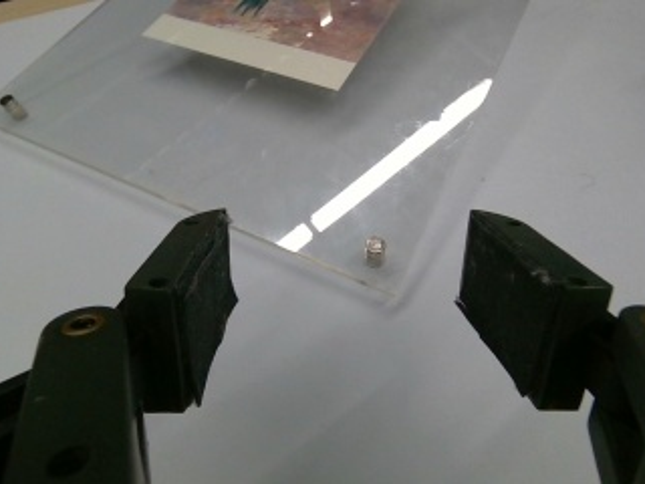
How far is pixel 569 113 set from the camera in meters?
0.26

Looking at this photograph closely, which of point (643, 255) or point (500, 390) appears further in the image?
point (643, 255)

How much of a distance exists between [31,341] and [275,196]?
11.3cm

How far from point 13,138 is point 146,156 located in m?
0.08

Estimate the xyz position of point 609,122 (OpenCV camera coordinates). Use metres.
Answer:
(0.166, -0.069, 0.252)

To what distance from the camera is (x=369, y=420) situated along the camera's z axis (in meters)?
0.14

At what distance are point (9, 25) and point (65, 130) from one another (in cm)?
15.1

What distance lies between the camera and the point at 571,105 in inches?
10.26

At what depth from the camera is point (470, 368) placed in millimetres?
152

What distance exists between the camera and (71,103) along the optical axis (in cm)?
25.3

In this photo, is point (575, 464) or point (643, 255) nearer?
point (575, 464)

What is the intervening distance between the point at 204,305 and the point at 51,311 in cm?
11.5

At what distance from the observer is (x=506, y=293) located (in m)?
0.09

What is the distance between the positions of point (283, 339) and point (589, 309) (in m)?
0.11

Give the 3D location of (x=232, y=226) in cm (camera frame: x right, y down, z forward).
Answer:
(-4.0, -0.7, 19.4)

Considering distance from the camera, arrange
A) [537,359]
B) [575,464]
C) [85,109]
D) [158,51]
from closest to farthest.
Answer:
[537,359] < [575,464] < [85,109] < [158,51]

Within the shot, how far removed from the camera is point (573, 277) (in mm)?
75

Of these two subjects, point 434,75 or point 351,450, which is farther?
point 434,75

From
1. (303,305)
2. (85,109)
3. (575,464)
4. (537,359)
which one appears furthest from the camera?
(85,109)

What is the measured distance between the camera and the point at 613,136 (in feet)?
0.79

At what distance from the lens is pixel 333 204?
0.20 meters

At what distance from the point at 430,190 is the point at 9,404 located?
0.18 metres

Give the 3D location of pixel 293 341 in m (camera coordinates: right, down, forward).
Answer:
(-0.011, 0.036, 0.157)
